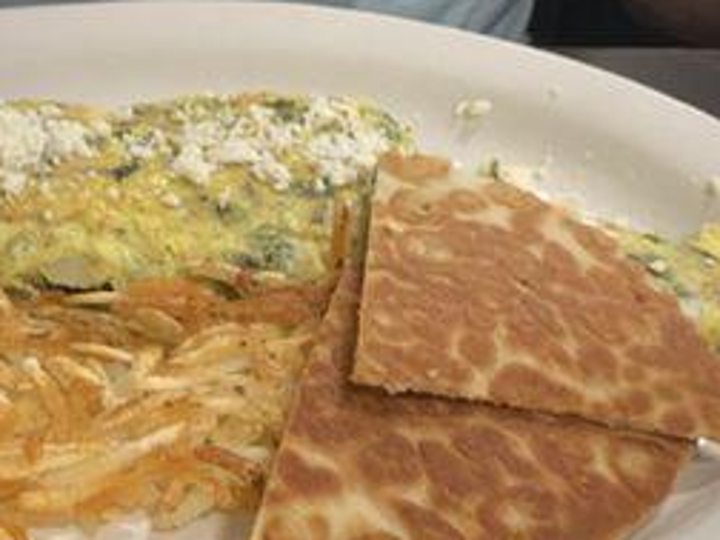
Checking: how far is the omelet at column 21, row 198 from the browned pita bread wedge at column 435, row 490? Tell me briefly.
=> About 151 millimetres, straight-line.
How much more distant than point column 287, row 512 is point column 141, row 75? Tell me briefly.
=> 171 millimetres.
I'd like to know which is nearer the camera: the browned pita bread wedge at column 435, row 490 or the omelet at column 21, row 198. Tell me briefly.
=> Going with the browned pita bread wedge.
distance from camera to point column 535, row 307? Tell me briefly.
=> About 517 millimetres from the camera.
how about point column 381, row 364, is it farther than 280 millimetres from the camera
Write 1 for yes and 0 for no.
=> 1
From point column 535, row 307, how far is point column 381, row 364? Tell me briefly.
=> Best guess: 48 millimetres.
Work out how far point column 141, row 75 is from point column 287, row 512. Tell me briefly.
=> Roughly 215 millimetres in a straight line.
